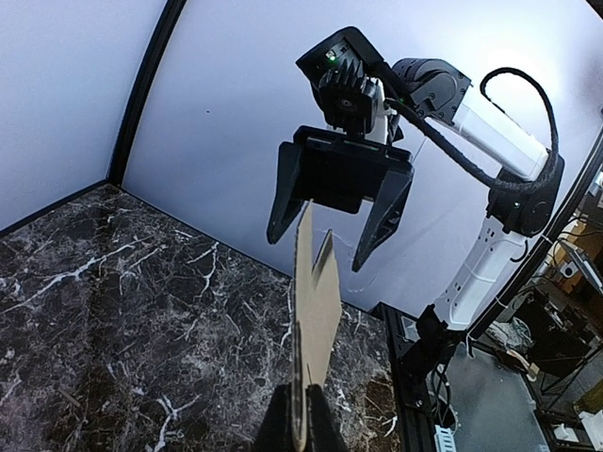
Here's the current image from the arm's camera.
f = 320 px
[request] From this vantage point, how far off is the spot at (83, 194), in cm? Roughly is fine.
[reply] Estimated at 57 cm.
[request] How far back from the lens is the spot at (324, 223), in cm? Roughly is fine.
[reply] I'd estimate 70 cm.
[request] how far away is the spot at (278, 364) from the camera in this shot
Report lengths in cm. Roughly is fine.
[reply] 46 cm, roughly.
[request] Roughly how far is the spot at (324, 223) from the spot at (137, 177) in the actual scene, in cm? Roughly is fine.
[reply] Estimated: 46 cm.
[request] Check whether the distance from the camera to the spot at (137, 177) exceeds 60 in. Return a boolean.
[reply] False
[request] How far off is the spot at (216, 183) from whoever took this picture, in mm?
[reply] Its depth is about 701 mm.
